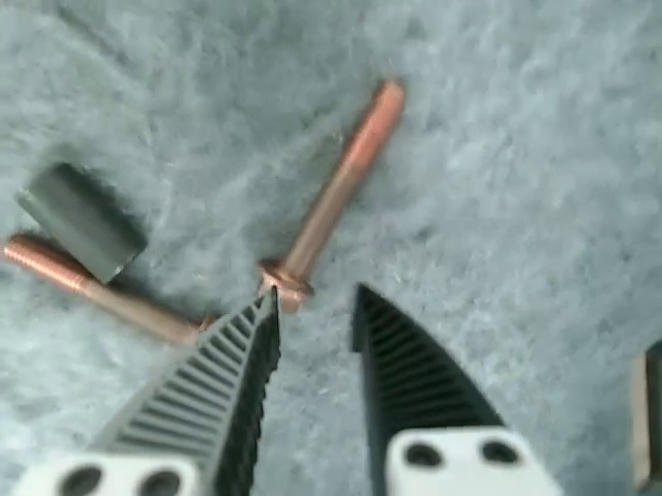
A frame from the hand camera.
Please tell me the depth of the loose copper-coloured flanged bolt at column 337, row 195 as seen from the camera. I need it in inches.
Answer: 5.4
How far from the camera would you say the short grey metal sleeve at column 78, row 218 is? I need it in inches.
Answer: 5.5
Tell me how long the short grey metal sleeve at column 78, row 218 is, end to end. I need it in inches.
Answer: 1.4
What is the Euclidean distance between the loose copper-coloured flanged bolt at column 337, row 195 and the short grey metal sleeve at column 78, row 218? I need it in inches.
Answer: 3.0
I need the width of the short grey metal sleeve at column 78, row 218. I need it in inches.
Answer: 0.8
